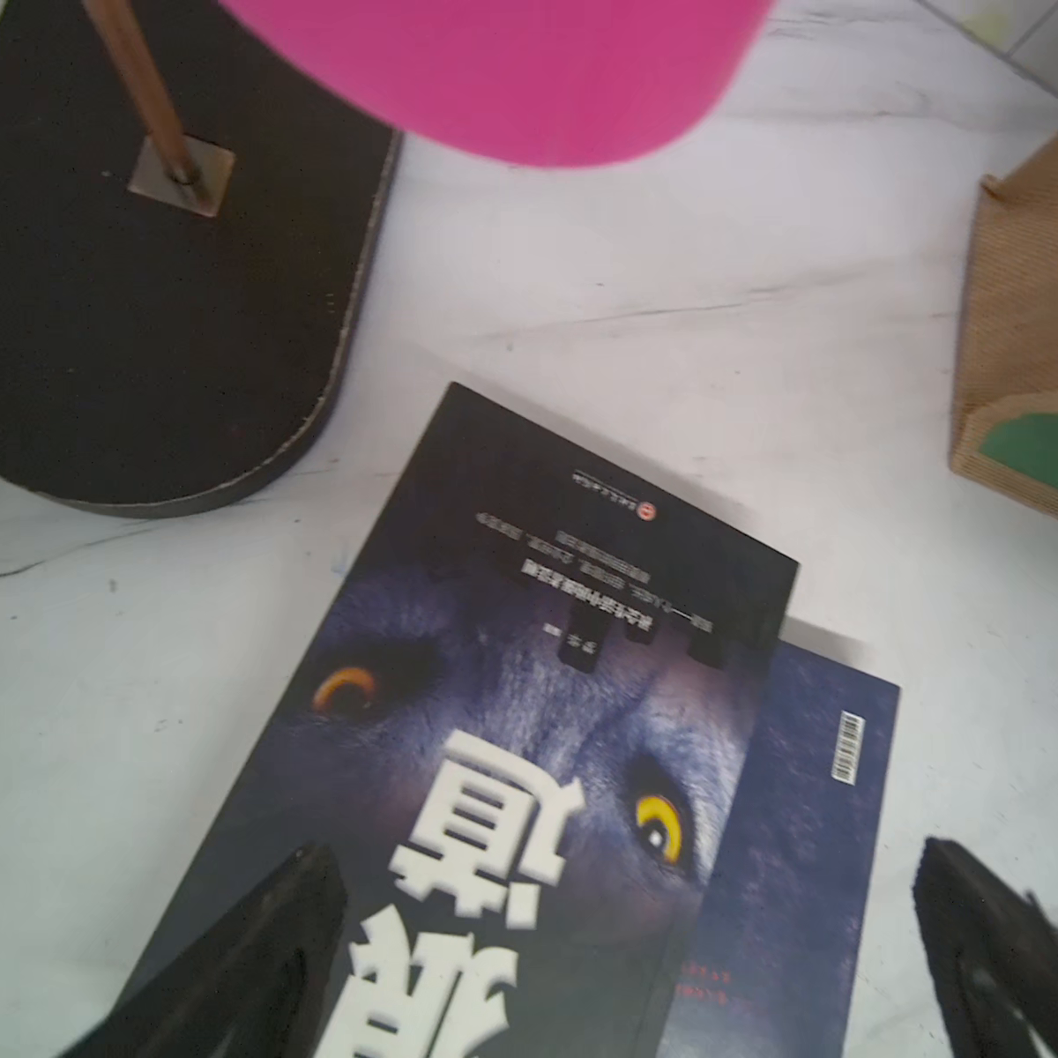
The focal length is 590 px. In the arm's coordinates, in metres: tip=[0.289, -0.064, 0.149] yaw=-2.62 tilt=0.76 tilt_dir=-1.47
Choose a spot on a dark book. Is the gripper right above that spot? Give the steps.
Dark book: pixel (505, 740)
Going straight down, the gripper lands at: (500, 770)
Error right in the image ≈ 0.001 m
Error up in the image ≈ 0.008 m
Image right, in the arm's axes = (cos(yaw), sin(yaw)) = (cos(-2.62), sin(-2.62)) = (-0.867, -0.498)
Image up, in the arm's axes = (-sin(yaw), cos(yaw)) = (0.498, -0.867)
Move = error right · image right + error up · image up = 0.001 · (-0.867, -0.498) + 0.008 · (0.498, -0.867) = (0.003, -0.007) m
New position = tip + move = (0.289, -0.064) + (0.003, -0.007) = (0.292, -0.071) m
Distance to move = √(0.003² + (-0.007)²) = 0.008 m
Lined up (within 0.02 m)? 0.008 < 0.02, so yes
